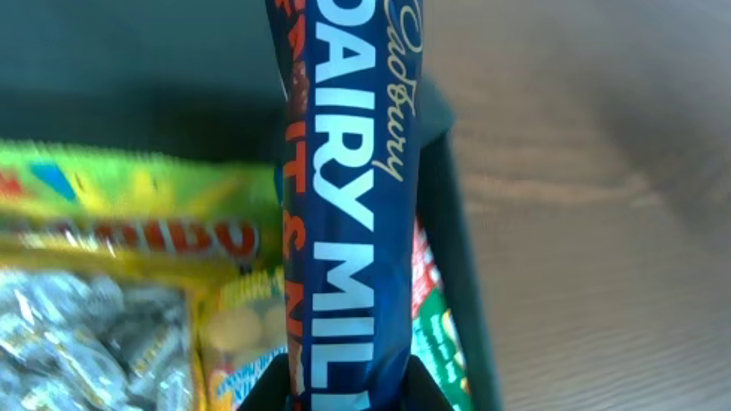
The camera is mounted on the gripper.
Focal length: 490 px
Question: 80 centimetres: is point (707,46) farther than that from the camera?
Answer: No.

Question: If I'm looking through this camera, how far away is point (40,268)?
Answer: Approximately 14.5 centimetres.

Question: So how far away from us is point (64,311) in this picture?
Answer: Approximately 14.1 centimetres.

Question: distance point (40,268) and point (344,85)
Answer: Approximately 12.7 centimetres.

